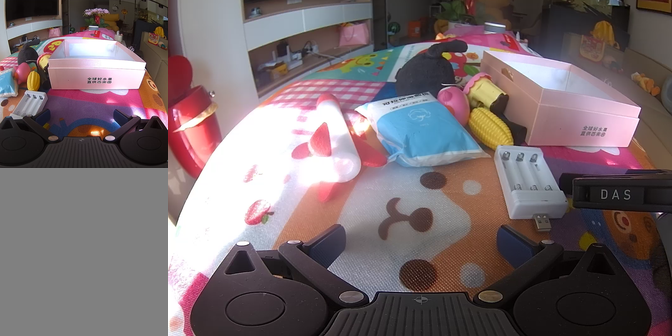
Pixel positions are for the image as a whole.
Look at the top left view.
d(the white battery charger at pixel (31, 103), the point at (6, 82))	8 centimeters
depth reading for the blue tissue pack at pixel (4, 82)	15 centimeters
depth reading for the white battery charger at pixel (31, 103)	15 centimeters
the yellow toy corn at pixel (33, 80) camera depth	18 centimeters
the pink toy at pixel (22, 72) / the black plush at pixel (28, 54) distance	7 centimeters
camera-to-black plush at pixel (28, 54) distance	22 centimeters
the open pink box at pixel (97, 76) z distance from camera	18 centimeters
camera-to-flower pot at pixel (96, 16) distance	116 centimeters
